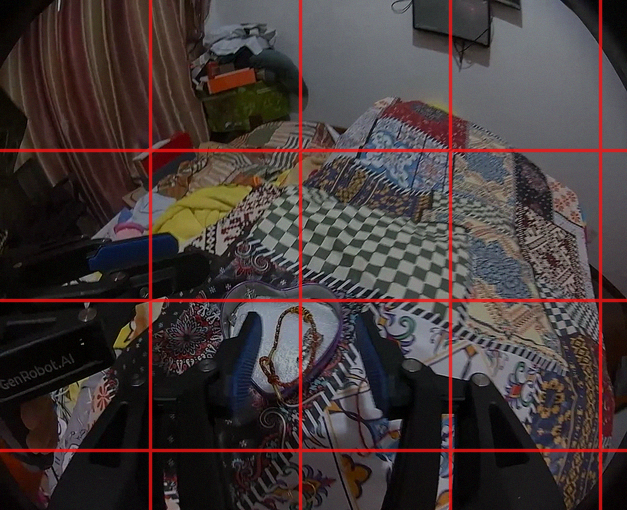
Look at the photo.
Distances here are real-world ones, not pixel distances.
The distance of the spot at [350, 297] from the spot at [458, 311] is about 103 millimeters.
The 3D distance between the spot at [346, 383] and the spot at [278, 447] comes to 76 millimeters.
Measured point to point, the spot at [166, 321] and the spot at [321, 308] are 168 millimeters apart.
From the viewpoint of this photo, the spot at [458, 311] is 186 millimeters away.
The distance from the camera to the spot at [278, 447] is 143 millimeters.
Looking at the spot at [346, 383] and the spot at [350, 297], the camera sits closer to the spot at [346, 383].
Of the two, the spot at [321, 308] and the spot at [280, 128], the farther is the spot at [280, 128].
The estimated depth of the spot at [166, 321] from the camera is 226 millimeters.
